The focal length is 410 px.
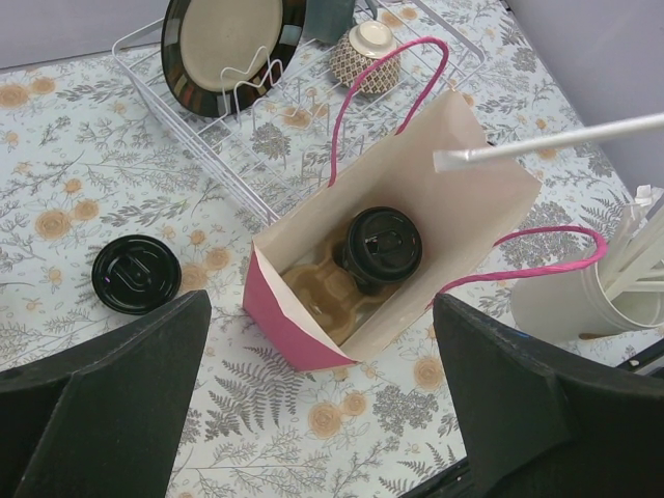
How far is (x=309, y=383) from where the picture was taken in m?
0.494

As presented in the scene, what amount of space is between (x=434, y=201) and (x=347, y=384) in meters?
0.244

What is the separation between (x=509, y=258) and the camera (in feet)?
1.991

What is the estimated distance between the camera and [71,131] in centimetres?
54.3

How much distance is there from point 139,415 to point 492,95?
0.769 m

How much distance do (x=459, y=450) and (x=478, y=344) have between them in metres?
0.469

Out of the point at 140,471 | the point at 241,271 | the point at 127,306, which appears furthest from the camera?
the point at 241,271

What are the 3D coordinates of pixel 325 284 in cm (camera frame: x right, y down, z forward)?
(0.2, 3.9, 49.8)

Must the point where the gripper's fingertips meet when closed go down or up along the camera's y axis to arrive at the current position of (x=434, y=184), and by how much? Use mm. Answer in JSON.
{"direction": "up", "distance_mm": 89}

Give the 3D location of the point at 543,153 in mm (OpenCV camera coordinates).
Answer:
(374, -170, 688)

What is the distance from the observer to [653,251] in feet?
1.471

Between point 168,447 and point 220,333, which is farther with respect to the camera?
point 220,333

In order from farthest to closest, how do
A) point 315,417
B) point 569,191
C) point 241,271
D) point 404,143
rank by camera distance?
1. point 569,191
2. point 241,271
3. point 315,417
4. point 404,143

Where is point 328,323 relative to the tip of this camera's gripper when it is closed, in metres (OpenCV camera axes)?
(0.007, 0.067, 0.342)

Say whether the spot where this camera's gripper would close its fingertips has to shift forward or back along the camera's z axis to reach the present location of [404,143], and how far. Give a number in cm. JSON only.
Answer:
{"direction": "forward", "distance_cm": 21.9}

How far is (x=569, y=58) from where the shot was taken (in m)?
0.758

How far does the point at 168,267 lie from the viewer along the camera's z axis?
1.536 feet

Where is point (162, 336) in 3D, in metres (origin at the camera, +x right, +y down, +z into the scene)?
(-0.043, 0.023, 0.109)

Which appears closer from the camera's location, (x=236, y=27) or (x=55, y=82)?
(x=236, y=27)

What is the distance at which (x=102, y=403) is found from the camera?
0.080 meters

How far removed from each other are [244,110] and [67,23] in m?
0.263

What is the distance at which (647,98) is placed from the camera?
26.16 inches

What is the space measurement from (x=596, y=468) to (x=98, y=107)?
659 millimetres

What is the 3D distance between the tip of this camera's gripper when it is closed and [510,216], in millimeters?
252

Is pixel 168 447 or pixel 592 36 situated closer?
pixel 168 447

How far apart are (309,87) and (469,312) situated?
59.4cm

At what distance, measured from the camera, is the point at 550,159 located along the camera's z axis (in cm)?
68.7
